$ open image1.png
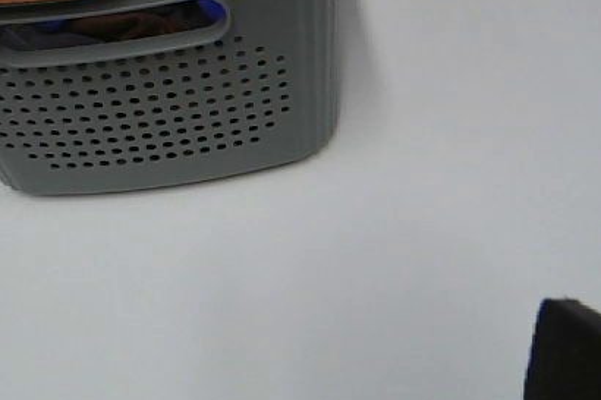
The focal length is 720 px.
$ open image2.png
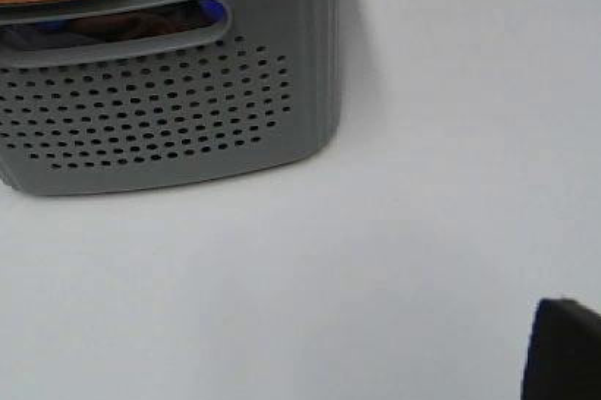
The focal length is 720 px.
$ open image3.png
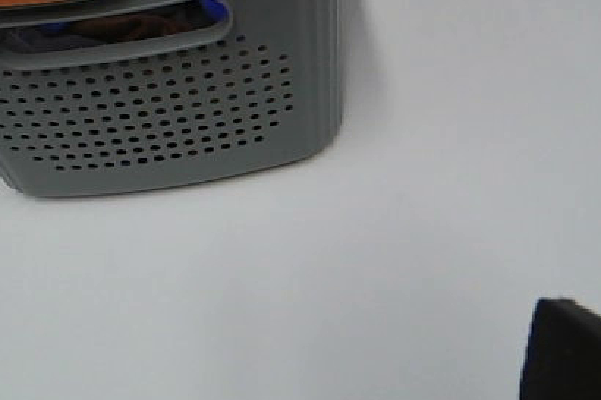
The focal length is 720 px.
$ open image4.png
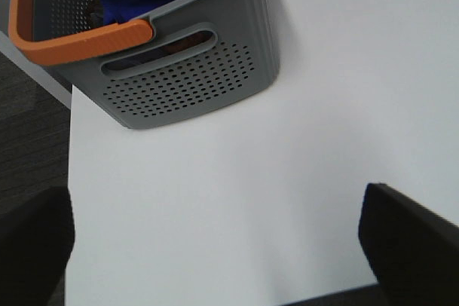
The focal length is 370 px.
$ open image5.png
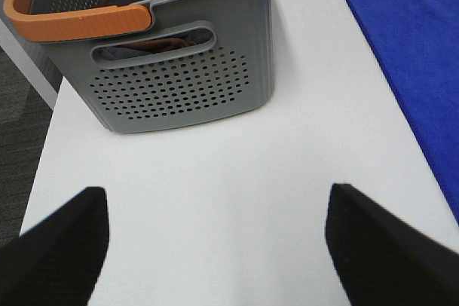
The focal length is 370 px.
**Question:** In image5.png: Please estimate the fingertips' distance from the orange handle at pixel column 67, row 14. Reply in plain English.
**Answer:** The orange handle at pixel column 67, row 14 sits 26.6 cm from the gripper's fingertips.

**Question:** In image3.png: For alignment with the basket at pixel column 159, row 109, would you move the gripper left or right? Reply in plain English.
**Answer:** The basket at pixel column 159, row 109 is positioned to the gripper's left.

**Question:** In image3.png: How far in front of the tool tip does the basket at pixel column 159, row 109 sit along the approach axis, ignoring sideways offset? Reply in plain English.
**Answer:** Looking down the gripper's axis, the fingertips are behind the basket at pixel column 159, row 109 by 29.0 cm.

